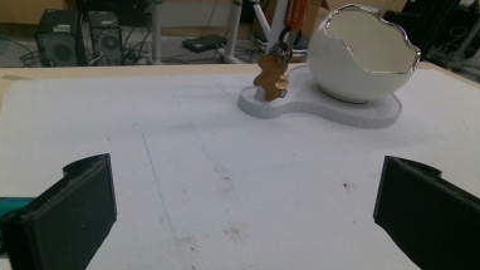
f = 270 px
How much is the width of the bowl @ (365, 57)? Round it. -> 0.12 meters
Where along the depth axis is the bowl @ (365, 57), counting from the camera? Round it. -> 0.40 meters
